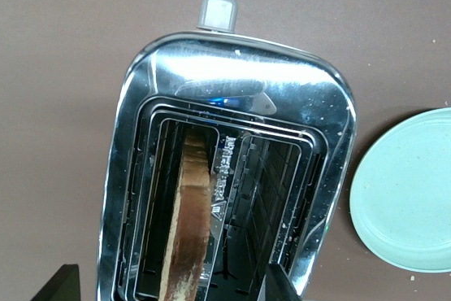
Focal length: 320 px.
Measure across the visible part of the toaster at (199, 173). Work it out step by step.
True size ≈ 14.9 cm
Edge pixels: (109, 157), (336, 198)
Size in the image = √((336 - 109)² + (198 - 157)²) = 231 px
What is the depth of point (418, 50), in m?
0.34
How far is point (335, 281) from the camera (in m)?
0.42
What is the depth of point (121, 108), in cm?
19.6
